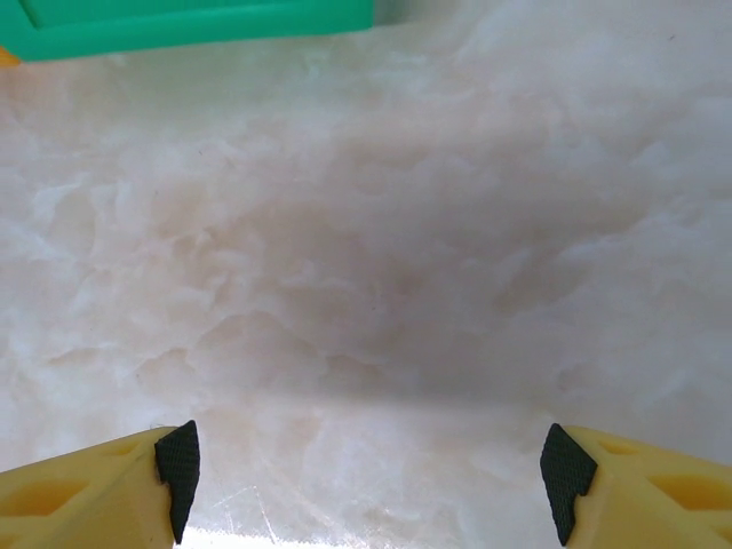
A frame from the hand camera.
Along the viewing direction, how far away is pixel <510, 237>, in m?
About 0.140 m

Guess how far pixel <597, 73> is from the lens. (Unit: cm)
About 13.9 cm

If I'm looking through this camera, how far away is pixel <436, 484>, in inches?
About 5.5 in

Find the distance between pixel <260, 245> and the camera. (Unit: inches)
About 6.2 in

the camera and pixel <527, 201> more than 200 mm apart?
No

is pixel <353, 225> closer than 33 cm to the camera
Yes

